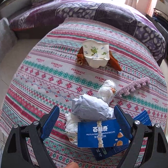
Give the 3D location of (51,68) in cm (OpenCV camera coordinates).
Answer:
(-9.7, -4.8, 22.4)

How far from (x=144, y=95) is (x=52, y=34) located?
1.442 ft

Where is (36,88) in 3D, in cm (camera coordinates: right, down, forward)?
(-13.4, 1.3, 19.7)

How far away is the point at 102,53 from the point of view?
0.219m

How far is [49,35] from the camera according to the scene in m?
0.294

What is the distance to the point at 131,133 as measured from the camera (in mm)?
58

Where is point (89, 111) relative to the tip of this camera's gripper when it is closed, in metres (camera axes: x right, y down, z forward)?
(0.005, 0.011, 0.006)

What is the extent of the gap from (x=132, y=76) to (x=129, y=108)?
0.338 feet

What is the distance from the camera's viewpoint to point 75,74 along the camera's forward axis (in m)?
0.218

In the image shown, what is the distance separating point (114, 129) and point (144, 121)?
7.5 cm

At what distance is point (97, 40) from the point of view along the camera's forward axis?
0.884 feet

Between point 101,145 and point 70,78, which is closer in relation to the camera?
point 101,145

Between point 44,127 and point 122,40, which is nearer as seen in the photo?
point 44,127

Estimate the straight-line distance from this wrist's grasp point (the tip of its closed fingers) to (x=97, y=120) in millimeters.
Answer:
40

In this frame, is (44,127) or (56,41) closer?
(44,127)

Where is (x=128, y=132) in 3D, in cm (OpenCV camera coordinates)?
(4.6, 5.1, 6.2)

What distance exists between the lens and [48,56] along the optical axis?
0.791ft

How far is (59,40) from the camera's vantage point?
0.278 m

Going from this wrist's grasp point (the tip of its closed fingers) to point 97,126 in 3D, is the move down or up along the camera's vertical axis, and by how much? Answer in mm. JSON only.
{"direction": "down", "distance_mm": 42}

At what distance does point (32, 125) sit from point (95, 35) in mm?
337

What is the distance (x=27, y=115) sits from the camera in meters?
0.168

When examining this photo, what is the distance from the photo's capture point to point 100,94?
0.524ft

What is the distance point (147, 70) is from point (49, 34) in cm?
45.3

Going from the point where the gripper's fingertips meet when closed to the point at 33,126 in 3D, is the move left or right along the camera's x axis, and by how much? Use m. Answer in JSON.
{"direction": "left", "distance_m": 0.058}

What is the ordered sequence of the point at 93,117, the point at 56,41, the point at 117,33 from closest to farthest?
the point at 93,117 < the point at 56,41 < the point at 117,33

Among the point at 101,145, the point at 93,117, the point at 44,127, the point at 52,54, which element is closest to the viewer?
the point at 44,127

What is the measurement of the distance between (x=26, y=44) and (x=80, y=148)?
1060 millimetres
